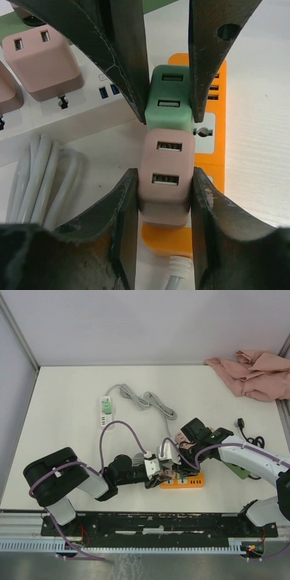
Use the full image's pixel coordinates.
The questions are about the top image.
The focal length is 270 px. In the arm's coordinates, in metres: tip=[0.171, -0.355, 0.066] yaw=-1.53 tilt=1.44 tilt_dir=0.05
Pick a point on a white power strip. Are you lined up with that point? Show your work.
White power strip: at (55, 116)
Where the gripper would land if lowered vertically: (166, 173)
Error right in the picture ~ -0.086 m
Error up in the picture ~ 0.062 m
Picture right, in the arm's axes = (cos(yaw), sin(yaw)) = (cos(-1.53), sin(-1.53)) = (0.041, -0.999)
Picture up, in the arm's axes = (-sin(yaw), cos(yaw)) = (0.999, 0.041)
Move = error right * picture right + error up * picture up = -0.086 * (0.041, -0.999) + 0.062 * (0.999, 0.041) = (0.058, 0.088) m
Target = tip + move = (0.171, -0.355) + (0.058, 0.088) = (0.229, -0.267) m
Distance to move = sqrt(0.058**2 + 0.088**2) = 0.105 m
Lined up (within 0.02 m)? 0.105 >= 0.02, so no
